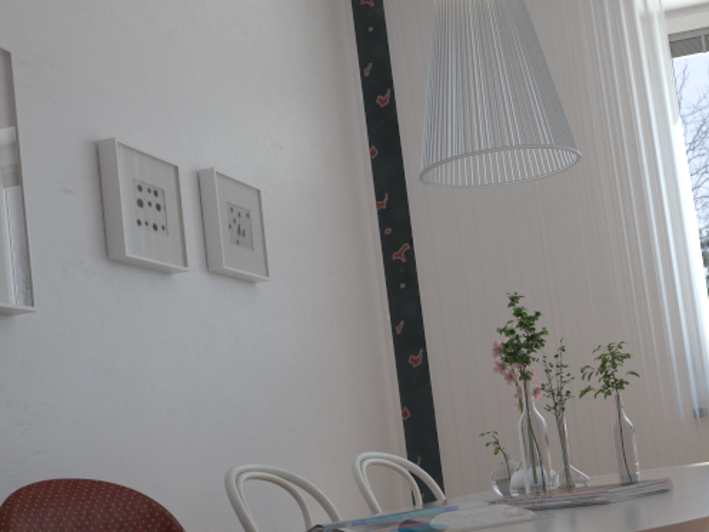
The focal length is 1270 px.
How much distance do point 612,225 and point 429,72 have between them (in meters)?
2.31

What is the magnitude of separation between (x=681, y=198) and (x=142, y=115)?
2065 millimetres

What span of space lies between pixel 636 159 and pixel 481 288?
0.72m

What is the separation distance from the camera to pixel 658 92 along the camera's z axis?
444cm

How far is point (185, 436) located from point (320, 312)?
111 cm

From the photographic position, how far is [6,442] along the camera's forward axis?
2434mm

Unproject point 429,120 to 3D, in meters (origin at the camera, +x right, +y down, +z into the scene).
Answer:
(0.13, -0.25, 2.23)

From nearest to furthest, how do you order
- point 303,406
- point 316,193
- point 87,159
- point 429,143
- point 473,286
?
point 429,143
point 87,159
point 303,406
point 316,193
point 473,286

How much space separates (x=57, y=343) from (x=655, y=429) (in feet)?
7.77

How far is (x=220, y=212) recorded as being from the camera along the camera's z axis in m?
3.42

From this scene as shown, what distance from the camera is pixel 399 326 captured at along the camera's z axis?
4750 millimetres

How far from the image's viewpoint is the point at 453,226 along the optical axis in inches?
184

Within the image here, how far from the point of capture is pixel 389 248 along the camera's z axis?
4.81 meters

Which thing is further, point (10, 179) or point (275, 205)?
point (275, 205)

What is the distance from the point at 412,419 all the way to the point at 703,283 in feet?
3.90

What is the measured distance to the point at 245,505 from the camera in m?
2.56

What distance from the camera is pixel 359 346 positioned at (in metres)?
4.46

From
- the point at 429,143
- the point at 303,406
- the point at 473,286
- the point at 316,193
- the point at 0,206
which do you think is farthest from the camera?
the point at 473,286

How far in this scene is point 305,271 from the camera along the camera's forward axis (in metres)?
4.08

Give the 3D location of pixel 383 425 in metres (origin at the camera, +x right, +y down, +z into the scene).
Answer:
(0.11, 0.58, 4.57)

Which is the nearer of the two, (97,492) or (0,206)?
(97,492)

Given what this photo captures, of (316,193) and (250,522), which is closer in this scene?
(250,522)

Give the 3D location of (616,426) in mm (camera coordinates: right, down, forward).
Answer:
(526, 323, 2501)
